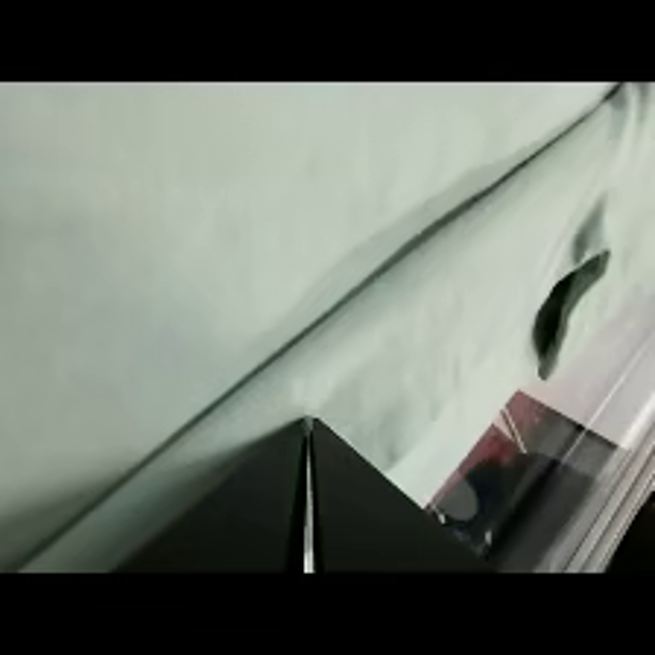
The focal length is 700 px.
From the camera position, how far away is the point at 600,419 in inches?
20.43

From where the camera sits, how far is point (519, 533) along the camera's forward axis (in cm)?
48.0

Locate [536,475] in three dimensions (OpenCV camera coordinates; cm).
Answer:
(15.6, 9.2, 47.3)

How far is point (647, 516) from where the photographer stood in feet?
1.971

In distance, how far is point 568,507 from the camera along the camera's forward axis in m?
0.516

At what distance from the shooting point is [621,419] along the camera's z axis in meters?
0.547

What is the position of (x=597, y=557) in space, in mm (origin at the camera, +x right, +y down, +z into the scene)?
(236, 176, 567)

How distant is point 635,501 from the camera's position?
60.4 centimetres

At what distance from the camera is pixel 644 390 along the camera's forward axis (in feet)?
1.846

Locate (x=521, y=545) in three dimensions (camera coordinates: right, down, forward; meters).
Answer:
(0.149, 0.142, 0.483)

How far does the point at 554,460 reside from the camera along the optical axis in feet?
1.598

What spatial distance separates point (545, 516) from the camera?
49.8cm
